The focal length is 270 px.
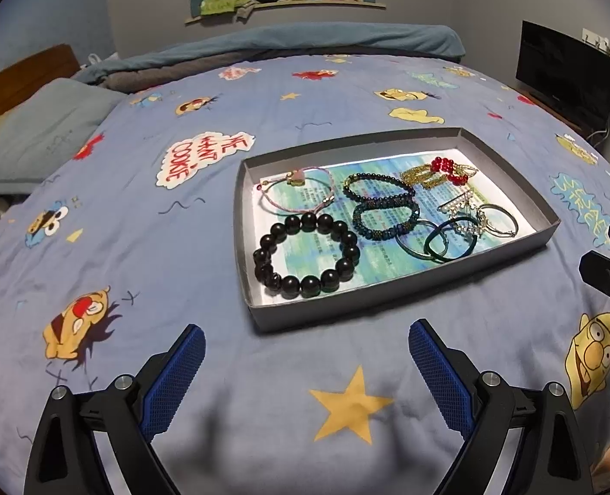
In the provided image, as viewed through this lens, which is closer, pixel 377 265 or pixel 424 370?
pixel 424 370

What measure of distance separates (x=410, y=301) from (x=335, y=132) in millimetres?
280

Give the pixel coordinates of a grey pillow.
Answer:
(45, 132)

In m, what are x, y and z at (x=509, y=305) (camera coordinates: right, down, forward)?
(0.161, 0.045, 0.159)

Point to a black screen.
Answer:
[567,75]

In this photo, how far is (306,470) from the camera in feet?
0.381

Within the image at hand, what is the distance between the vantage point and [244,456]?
0.393 feet

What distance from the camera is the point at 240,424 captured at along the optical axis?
0.437 feet

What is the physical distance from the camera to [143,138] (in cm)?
44.4

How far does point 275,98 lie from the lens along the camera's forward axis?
20.01 inches

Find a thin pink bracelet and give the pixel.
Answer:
(296, 191)

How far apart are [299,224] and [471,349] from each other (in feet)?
0.575

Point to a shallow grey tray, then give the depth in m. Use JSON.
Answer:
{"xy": [392, 289], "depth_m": 0.165}

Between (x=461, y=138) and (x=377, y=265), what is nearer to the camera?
(x=377, y=265)

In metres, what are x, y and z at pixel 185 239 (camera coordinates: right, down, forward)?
(-0.120, -0.009, 0.246)

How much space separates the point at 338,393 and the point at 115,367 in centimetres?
16.7

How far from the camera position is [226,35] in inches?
32.59

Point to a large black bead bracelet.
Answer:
(306, 253)

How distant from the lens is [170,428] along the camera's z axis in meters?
0.126

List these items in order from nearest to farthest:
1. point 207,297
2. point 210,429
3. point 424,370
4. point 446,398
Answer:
point 446,398 → point 424,370 → point 210,429 → point 207,297

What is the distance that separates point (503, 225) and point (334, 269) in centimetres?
18.4

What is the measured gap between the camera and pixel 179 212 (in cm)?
27.4
